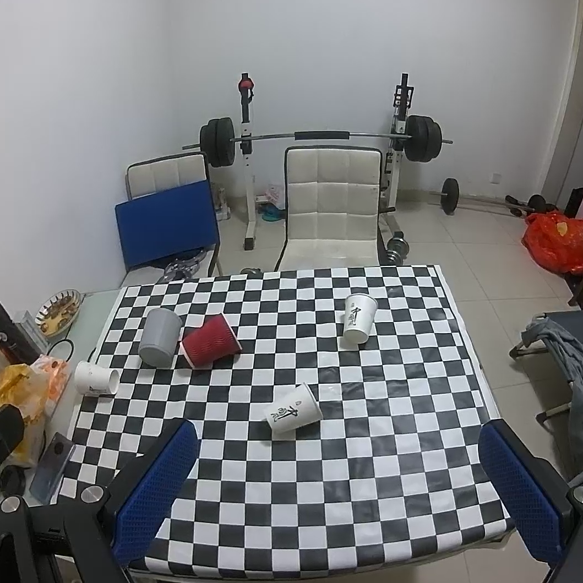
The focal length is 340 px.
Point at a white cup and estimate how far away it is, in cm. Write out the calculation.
Pixel: (298, 408)
Edge pixels: (269, 423), (315, 399)
Apparent span = sqrt((315 - 269)^2 + (423 - 399)^2) = 52 px
True span: about 9.1 cm
Distance = focal length * true span / apparent span = 340 * 9.1 / 52 = 59.5 cm
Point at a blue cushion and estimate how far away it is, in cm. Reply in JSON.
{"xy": [169, 222], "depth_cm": 135.4}
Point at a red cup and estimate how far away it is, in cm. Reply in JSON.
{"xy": [212, 341], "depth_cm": 65.2}
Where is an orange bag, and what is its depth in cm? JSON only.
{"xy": [561, 244], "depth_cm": 196.1}
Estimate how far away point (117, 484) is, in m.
0.07
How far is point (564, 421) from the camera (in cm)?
137.7
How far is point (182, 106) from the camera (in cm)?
178.2
